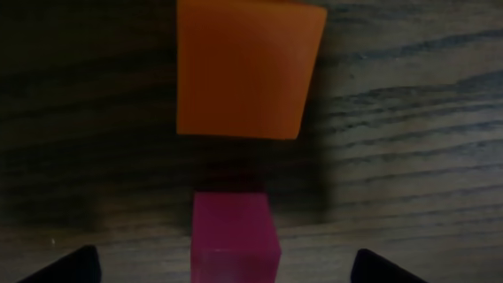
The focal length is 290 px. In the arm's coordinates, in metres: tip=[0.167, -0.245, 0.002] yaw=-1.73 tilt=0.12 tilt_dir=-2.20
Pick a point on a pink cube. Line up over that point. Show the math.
Pink cube: pixel (235, 248)
Where the gripper would land: (222, 265)
Offset right in the image ≈ 0.004 m
Offset up in the image ≈ 0.016 m
Image right, in the arm's axes = (cos(yaw), sin(yaw)) = (cos(-1.73), sin(-1.73)) = (-0.159, -0.987)
Image up, in the arm's axes = (-sin(yaw), cos(yaw)) = (0.987, -0.159)
Move = offset right × image right + offset up × image up = 0.004 × (-0.159, -0.987) + 0.016 × (0.987, -0.159) = (0.015, -0.006) m
New position = tip + move = (0.167, -0.245) + (0.015, -0.006) = (0.182, -0.251) m
Distance to move = √(0.015² + (-0.006)²) = 0.016 m
Lined up before moving (within 0.02 m)? 0.016 < 0.02, so yes
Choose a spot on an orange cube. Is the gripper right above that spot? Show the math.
Orange cube: pixel (249, 68)
Where the gripper would land: (222, 265)
Offset right in the image ≈ 0.005 m
Offset up in the image ≈ 0.067 m
Image right, in the arm's axes = (cos(yaw), sin(yaw)) = (cos(-1.73), sin(-1.73)) = (-0.159, -0.987)
Image up, in the arm's axes = (-sin(yaw), cos(yaw)) = (0.987, -0.159)
Move = offset right × image right + offset up × image up = 0.005 × (-0.159, -0.987) + 0.067 × (0.987, -0.159) = (0.065, -0.016) m
New position = tip + move = (0.167, -0.245) + (0.065, -0.016) = (0.232, -0.261) m
Distance to move = √(0.065² + (-0.016)²) = 0.067 m
Lined up (within 0.02 m)? 0.067 ≥ 0.02, so no
